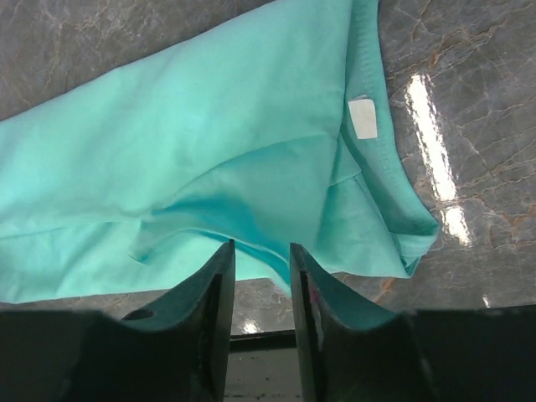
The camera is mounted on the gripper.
Where is the white tag located with respect to the camera? Answer as x, y, z in m, with axes x right, y down, z forward.
[0.061, -0.061, 0.209]
